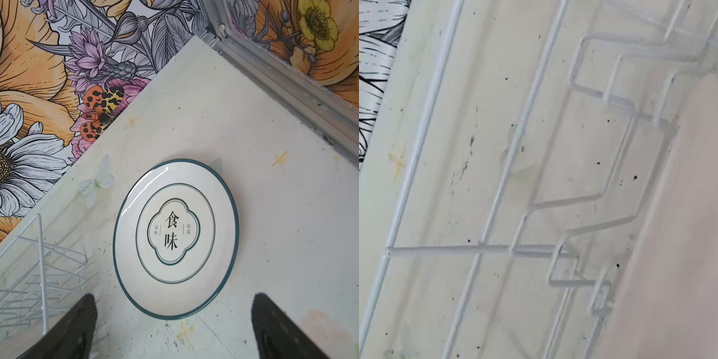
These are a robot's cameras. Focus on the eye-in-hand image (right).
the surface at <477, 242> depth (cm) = 39
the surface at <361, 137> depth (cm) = 52
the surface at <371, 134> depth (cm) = 49
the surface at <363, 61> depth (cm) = 49
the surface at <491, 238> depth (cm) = 38
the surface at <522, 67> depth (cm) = 36
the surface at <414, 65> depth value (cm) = 45
